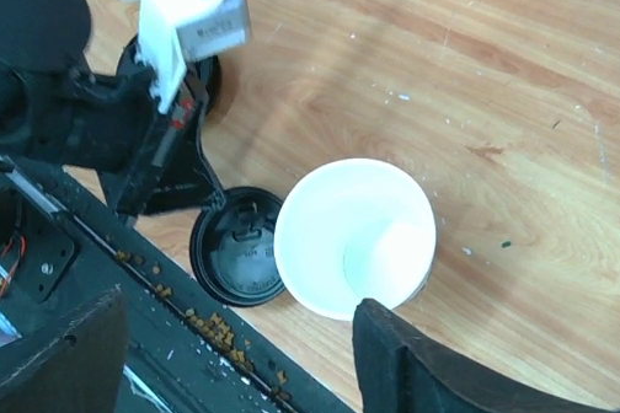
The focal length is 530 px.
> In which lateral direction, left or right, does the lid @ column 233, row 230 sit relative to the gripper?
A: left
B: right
A
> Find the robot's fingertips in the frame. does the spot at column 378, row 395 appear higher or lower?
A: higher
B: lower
B
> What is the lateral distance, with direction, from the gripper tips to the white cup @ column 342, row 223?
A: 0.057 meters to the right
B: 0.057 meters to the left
A
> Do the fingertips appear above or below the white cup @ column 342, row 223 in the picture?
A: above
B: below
B
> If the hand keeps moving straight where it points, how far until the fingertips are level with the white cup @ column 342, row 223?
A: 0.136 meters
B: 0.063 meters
A
